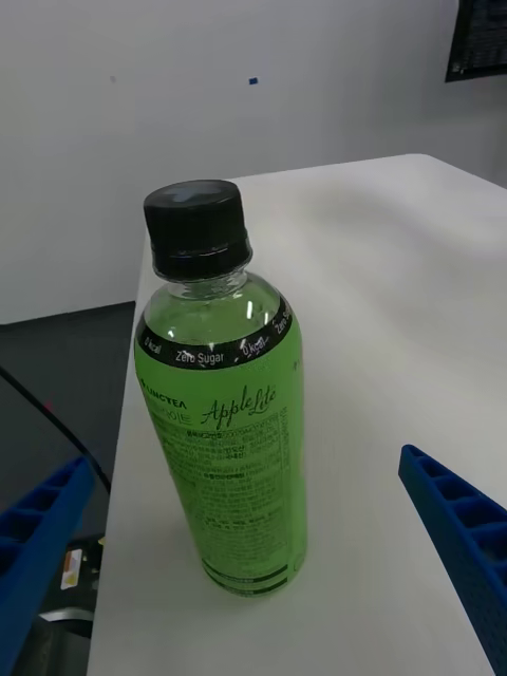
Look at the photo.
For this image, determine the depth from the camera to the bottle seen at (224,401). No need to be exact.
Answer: 13 cm
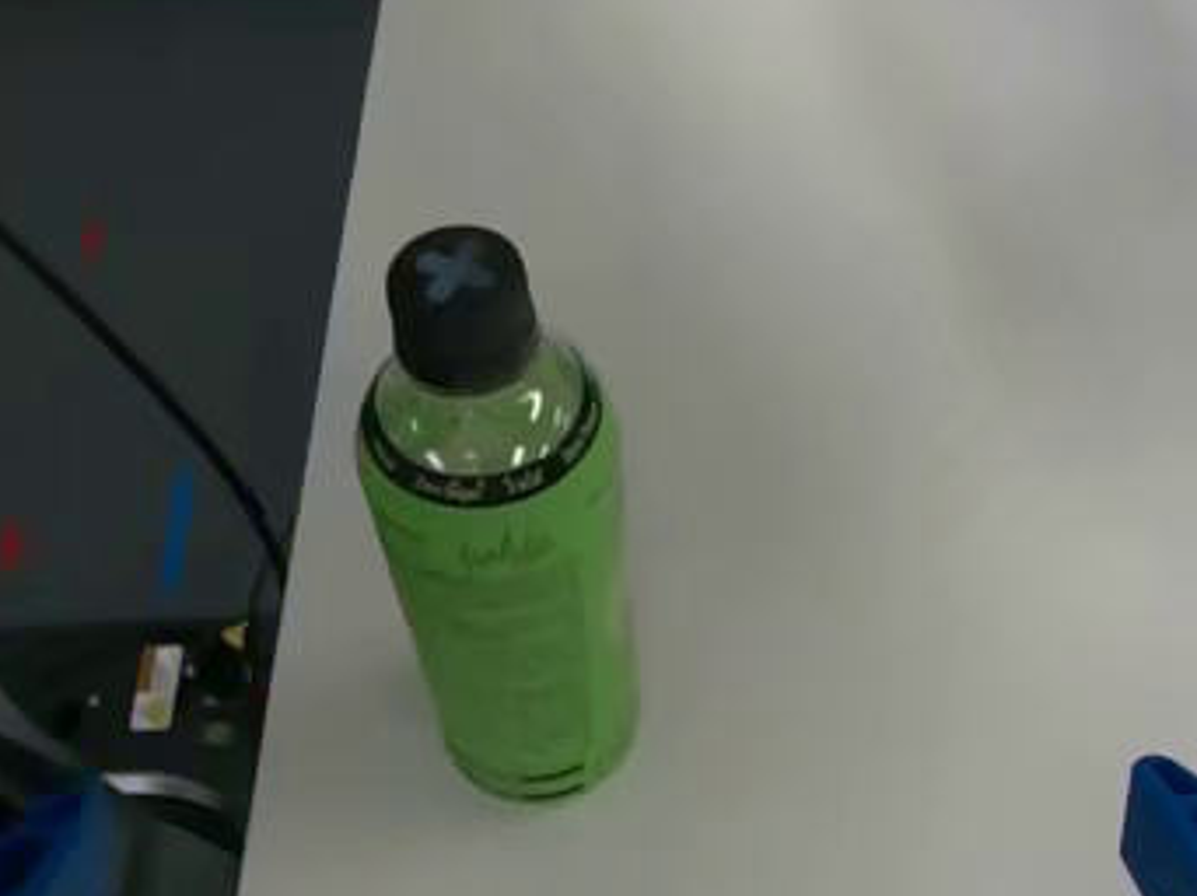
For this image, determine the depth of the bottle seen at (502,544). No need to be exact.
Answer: 31 cm
